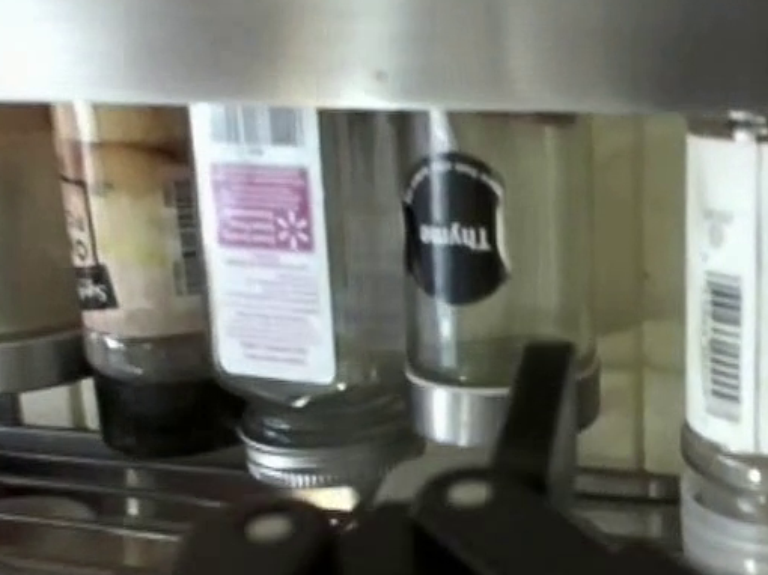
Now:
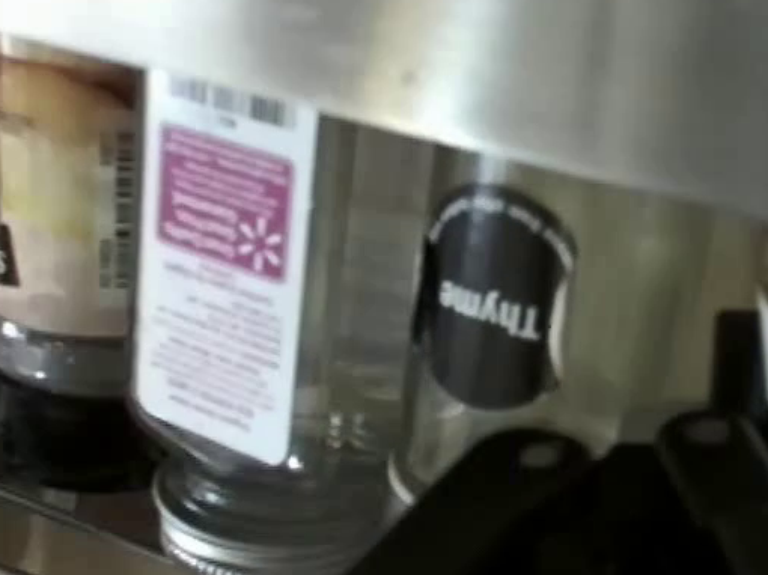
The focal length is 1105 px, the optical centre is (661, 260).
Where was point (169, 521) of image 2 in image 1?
[255, 449]
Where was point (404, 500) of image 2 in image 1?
[422, 385]
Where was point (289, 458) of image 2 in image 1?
[337, 380]
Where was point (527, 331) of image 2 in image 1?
[483, 245]
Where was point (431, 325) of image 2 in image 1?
[418, 258]
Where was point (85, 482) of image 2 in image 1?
[186, 446]
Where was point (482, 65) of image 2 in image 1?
[427, 60]
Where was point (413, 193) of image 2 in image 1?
[389, 176]
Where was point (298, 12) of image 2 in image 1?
[313, 52]
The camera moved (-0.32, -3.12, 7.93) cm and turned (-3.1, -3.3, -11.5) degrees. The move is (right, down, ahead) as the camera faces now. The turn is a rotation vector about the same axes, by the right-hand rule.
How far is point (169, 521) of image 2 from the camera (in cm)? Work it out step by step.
Same point in image 1: (255, 449)
Lens distortion: small
Without the rotation = (255, 449) rotated by (3.1, 3.3, 11.5) degrees = (305, 309)
Disparity in y = 309 - 521 = -212 px
Pixels from centre = 309 - 260 = 49 px
Depth = (focal length × move down - pixels from centre × move ahead) / disparity = (1105 × (-3.12) - 49 × 7.93) / (-212) = (-3447.6 - 388.57) / (-212) = -3836.17 / (-212) = 18.1 cm
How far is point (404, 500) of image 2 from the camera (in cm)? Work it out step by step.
Same point in image 1: (422, 385)
Lens distortion: small
Without the rotation = (422, 385) rotated by (3.1, 3.3, 11.5) degrees = (474, 281)
Disparity in y = 281 - 500 = -219 px
Pixels from centre = 281 - 260 = 21 px
Depth = (focal length × move down - pixels from centre × move ahead) / disparity = (1105 × (-3.12) - 21 × 7.93) / (-219) = (-3447.6 - 166.53) / (-219) = -3614.13 / (-219) = 16.5 cm
